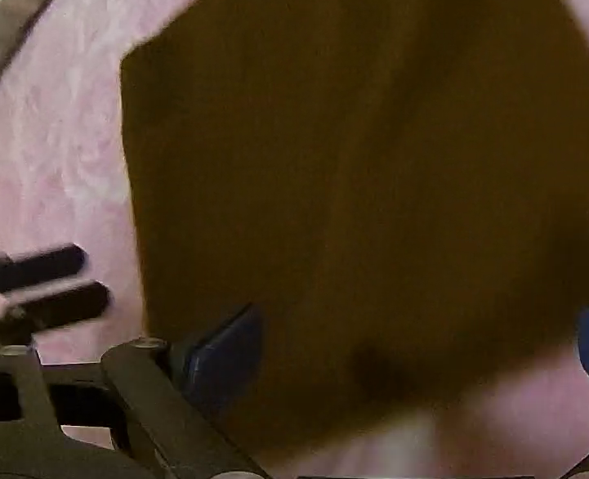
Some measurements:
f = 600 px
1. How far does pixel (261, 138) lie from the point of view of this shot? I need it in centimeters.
33.3 centimeters
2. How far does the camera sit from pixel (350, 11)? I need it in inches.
12.0 inches
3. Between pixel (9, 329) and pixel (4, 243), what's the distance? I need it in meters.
0.420 meters
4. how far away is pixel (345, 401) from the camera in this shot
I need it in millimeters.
281 millimeters
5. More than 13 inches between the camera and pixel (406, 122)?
no
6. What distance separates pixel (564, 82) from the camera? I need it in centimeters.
22.5 centimeters
